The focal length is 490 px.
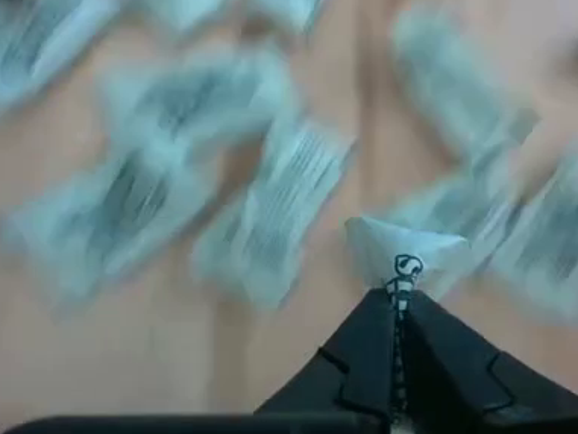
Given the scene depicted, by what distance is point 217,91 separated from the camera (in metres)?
0.161

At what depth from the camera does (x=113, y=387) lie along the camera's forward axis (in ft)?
0.433

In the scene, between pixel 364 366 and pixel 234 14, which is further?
pixel 234 14

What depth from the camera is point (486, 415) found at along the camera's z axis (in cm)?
5.5

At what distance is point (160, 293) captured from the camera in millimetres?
142

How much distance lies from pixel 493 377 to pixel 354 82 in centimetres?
12.7

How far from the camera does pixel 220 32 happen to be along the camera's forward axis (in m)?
0.175

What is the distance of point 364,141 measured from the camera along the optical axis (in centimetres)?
16.2

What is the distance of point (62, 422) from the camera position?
3.7 centimetres

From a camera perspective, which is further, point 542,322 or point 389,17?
point 389,17

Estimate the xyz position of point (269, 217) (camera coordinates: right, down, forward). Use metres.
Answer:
(-0.005, 0.000, 0.143)

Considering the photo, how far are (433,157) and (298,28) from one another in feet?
0.207

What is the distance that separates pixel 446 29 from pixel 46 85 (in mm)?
132

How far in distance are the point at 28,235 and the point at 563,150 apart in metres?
0.171

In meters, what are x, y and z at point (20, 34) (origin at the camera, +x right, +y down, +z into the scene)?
(-0.079, -0.054, 0.162)

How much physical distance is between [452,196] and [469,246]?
1.7 centimetres

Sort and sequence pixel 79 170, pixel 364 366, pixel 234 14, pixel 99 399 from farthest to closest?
pixel 234 14 → pixel 79 170 → pixel 99 399 → pixel 364 366

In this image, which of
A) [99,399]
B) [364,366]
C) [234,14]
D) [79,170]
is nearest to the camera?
[364,366]

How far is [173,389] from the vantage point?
0.132 metres

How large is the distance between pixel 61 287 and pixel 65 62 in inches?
2.79

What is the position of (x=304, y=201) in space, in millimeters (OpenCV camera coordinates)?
(5, -5, 150)

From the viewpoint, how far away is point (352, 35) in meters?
0.178
